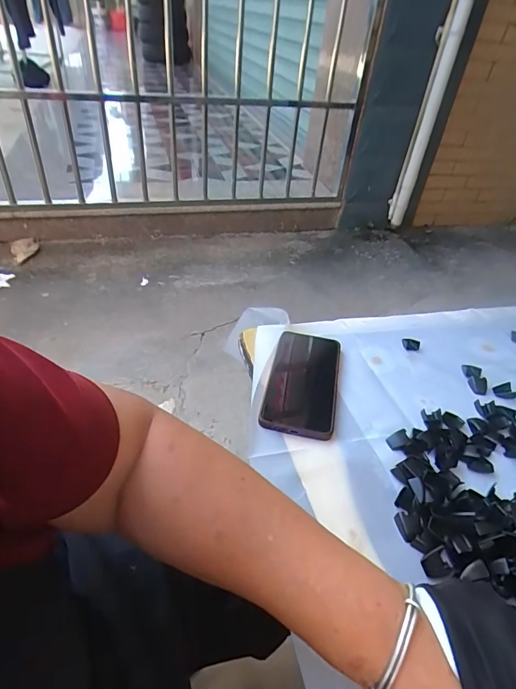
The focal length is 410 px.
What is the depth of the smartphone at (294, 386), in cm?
48.6
